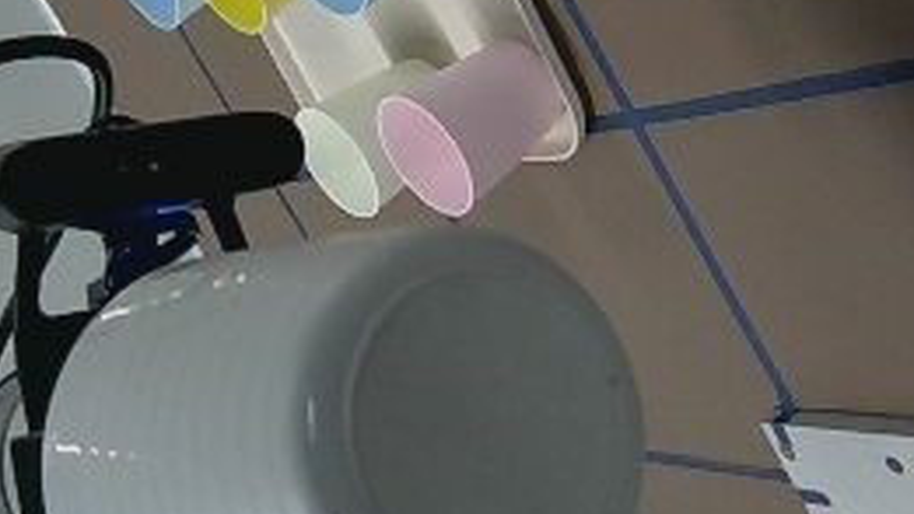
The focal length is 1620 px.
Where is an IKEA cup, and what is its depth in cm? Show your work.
Position in the image: (464, 127)
Opposite edges: (404, 177), (537, 53)
Span in the image = √((537 − 404)² + (177 − 53)²) = 182 px
True span ≈ 10.0 cm
Distance = focal length × true span ÷ span in the image = 1620 × 10.0 ÷ 182 = 89.0 cm
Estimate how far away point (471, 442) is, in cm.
25.8
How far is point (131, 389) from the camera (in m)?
0.293
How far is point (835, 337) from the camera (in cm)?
83.4
